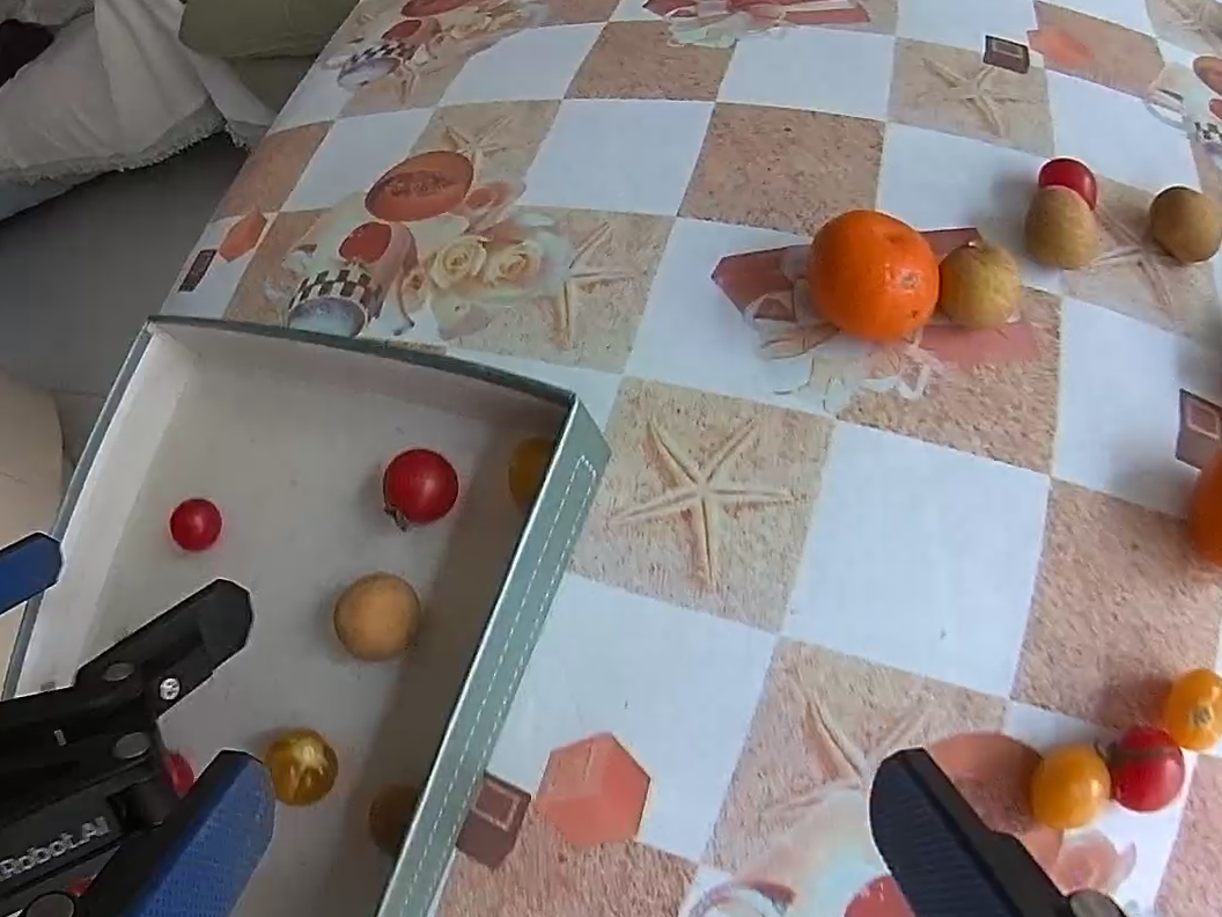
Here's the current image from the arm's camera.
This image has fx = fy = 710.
**Question:** Could you tell me whether the small red tomato located at <416, 483> would fit into a gap 0.05 metres wide?
A. No
B. Yes
**Answer:** B

**Question:** Depth reading at the orange located at <873, 274>?
A. 0.058 metres
B. 0.098 metres
C. 0.165 metres
D. 0.035 metres
**Answer:** C

**Question:** How far is the tan fruit located at <981, 290> from the small red tomato located at <416, 483>?
A. 0.170 metres
B. 0.116 metres
C. 0.080 metres
**Answer:** A

